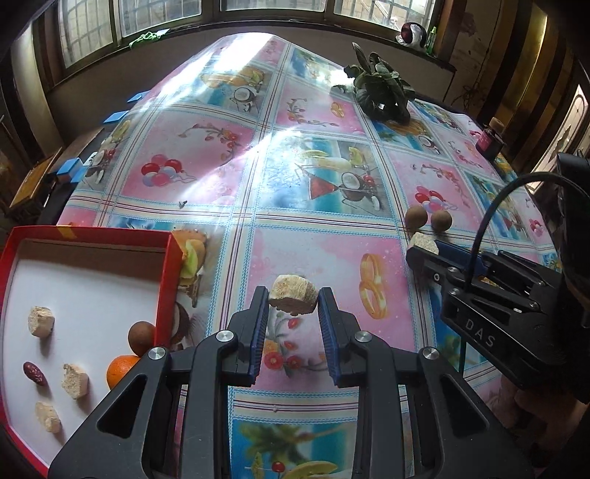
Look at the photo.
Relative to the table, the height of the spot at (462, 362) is zero centimetres.
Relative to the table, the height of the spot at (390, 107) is two centimetres.
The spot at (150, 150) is two centimetres above the table.
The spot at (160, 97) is five centimetres above the table.
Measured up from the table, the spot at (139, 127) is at four centimetres.
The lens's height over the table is fifteen centimetres.
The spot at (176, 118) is three centimetres above the table.
